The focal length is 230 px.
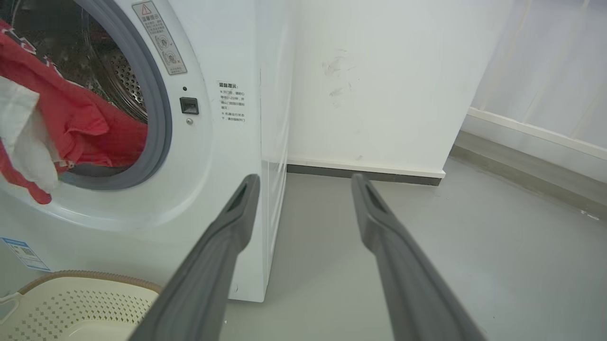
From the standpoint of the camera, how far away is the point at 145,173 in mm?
382

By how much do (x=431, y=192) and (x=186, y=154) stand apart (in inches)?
38.58

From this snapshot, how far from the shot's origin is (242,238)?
0.289 ft

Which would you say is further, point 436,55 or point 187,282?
point 436,55

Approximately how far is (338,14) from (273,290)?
0.82 meters

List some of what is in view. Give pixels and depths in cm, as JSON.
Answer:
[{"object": "dark skirting", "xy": [392, 177], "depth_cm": 102.5}, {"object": "clothes", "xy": [70, 119], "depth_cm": 29.5}]

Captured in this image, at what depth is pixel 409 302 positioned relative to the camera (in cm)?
6.0

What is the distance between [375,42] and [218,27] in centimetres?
65.2

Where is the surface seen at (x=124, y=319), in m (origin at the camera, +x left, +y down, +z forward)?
(0.386, 0.332, 0.488)

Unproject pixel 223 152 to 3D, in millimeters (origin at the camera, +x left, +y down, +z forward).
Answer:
(111, -22, 331)

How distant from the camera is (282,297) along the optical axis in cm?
59.0

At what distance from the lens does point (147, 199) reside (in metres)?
0.41

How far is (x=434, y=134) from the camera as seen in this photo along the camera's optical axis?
2.962ft

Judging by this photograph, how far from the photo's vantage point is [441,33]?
70.8cm

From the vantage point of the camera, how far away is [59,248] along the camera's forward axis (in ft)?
1.60

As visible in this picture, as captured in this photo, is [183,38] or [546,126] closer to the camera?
[183,38]

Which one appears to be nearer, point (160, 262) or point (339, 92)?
point (160, 262)
